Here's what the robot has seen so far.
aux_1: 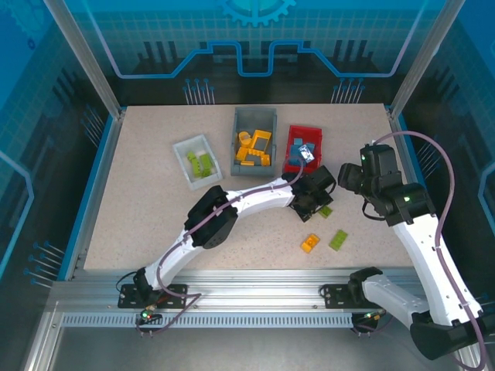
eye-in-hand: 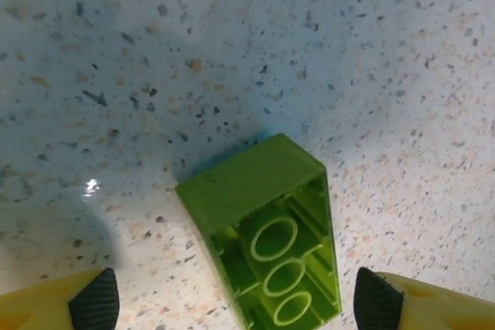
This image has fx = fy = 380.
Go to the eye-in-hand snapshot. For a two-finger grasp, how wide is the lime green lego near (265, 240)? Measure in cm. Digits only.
3.1
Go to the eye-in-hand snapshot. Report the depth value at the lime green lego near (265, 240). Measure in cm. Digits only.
9.3
